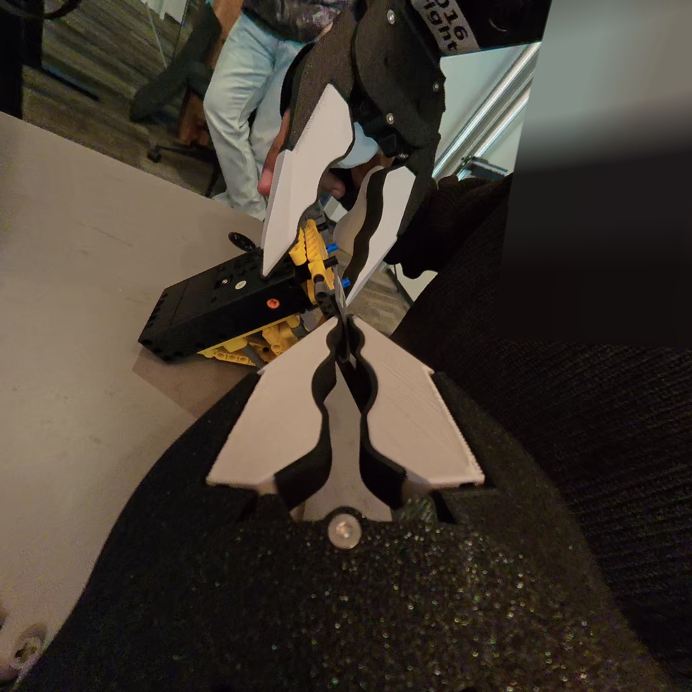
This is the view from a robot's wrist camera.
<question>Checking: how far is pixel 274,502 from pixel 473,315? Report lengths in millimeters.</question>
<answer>258 millimeters</answer>
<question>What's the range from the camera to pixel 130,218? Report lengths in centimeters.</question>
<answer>26.1 centimeters</answer>
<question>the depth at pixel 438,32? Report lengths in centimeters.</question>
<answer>15.6 centimeters</answer>
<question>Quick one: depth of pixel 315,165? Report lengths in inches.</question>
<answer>6.1 inches</answer>
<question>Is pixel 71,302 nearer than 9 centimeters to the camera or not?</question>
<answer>nope</answer>
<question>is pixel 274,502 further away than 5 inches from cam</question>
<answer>nope</answer>
